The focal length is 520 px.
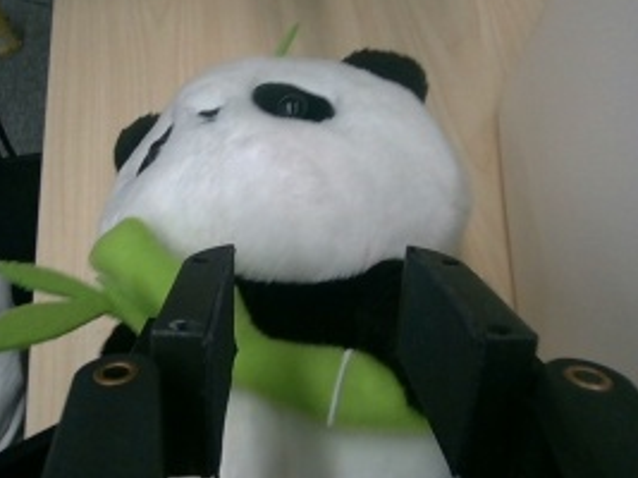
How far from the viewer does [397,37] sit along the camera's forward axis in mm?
313

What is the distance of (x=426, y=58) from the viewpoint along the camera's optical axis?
12.09 inches

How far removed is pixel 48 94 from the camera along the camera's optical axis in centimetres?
28.9

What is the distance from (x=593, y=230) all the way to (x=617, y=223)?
15 millimetres

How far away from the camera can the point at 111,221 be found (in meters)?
0.160

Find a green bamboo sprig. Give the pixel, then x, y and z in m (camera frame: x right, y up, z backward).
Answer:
[120,259], at (-0.054, -0.006, -0.137)

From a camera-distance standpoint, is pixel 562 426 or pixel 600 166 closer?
pixel 562 426

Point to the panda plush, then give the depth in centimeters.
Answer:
(299,187), 14.9 centimeters

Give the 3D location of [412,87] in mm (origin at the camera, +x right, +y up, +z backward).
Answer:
(35, 58, -205)

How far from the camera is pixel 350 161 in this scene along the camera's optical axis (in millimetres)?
157

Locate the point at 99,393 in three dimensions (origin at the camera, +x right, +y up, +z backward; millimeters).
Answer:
(-27, -19, -62)

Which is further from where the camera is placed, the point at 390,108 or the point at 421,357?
the point at 390,108

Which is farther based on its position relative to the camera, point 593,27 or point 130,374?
point 593,27

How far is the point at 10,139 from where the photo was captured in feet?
3.446

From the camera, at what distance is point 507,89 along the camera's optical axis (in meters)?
0.273

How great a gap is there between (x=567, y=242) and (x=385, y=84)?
3.55 inches

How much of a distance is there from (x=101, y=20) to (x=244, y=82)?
0.194m

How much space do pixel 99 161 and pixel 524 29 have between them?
25.5 centimetres

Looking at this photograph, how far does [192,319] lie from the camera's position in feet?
0.244
